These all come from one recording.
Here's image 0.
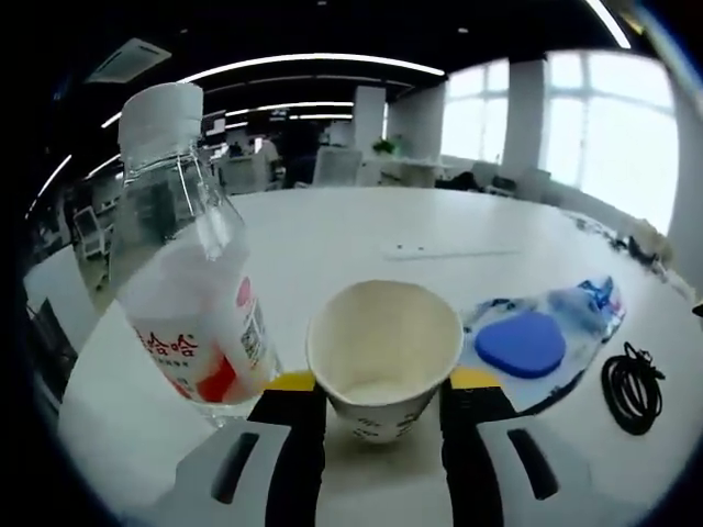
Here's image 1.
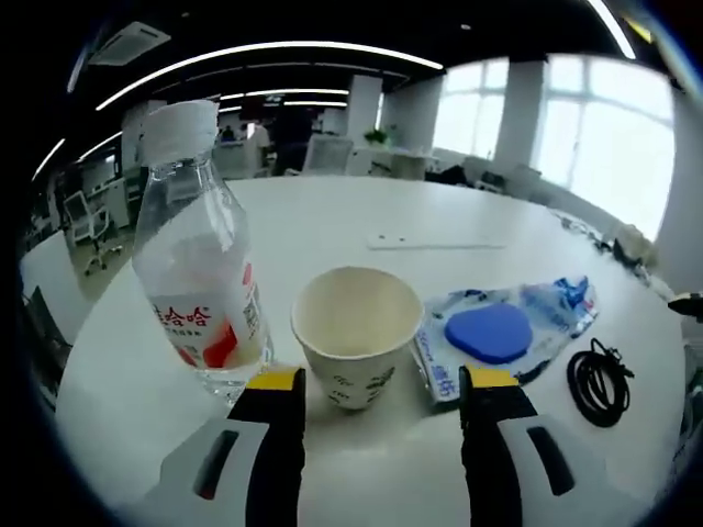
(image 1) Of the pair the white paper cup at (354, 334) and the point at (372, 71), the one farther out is the point at (372, 71).
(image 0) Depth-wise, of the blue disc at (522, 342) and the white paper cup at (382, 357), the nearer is the white paper cup.
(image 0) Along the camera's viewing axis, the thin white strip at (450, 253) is 36.0cm out.
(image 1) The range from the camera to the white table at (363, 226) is 42.6cm.
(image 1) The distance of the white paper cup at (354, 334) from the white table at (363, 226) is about 30.2cm.
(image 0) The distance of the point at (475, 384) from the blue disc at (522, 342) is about 12.9cm.
